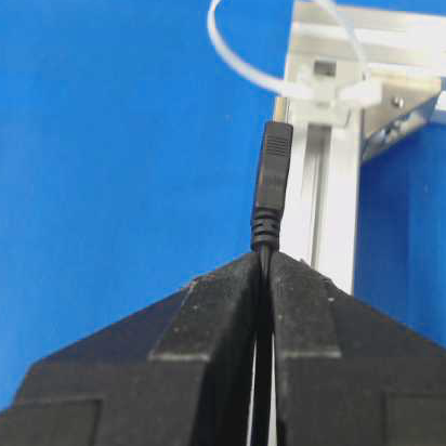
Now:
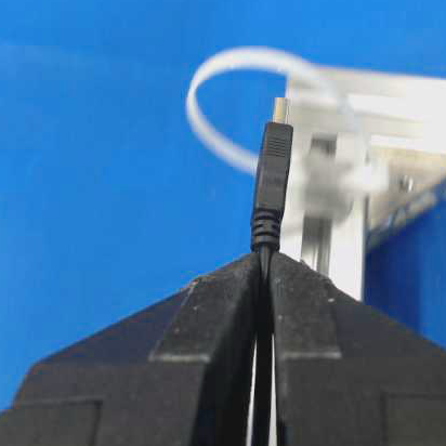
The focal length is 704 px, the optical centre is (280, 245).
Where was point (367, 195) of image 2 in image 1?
[363, 108]
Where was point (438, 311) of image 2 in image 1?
[424, 217]
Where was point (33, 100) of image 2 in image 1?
[65, 33]
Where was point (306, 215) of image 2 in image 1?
[310, 124]
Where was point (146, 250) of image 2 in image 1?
[167, 162]
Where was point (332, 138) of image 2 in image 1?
[333, 61]
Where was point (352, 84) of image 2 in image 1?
[351, 18]
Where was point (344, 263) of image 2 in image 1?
[342, 166]
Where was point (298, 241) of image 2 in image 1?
[301, 147]
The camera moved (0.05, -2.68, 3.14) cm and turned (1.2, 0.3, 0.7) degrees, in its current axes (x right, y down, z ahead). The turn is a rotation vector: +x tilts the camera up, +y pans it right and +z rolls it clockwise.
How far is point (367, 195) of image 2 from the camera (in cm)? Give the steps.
Same point in image 1: (363, 108)
Lens distortion: small
With the camera's turn undone = (363, 108) rotated by (-1.2, -0.3, -0.7) degrees = (357, 122)
Parallax in y = 122 − 195 = -73 px
Pixels from centre = 122 − 245 = -123 px
Depth = (focal length × move down − pixels from centre × move ahead) ÷ parallax = (704 × (-2.68) − (-123) × 3.14) ÷ (-73) = (-1886.72 − (-386.22)) ÷ (-73) = -1500.5 ÷ (-73) = 20.6 cm
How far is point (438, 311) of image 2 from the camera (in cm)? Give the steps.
Same point in image 1: (424, 217)
Lens distortion: small
With the camera's turn undone = (424, 217) rotated by (-1.2, -0.3, -0.7) degrees = (420, 230)
Parallax in y = 230 − 311 = -81 px
Pixels from centre = 230 − 245 = -15 px
Depth = (focal length × move down − pixels from centre × move ahead) ÷ parallax = (704 × (-2.68) − (-15) × 3.14) ÷ (-81) = (-1886.72 − (-47.1)) ÷ (-81) = -1839.62 ÷ (-81) = 22.7 cm
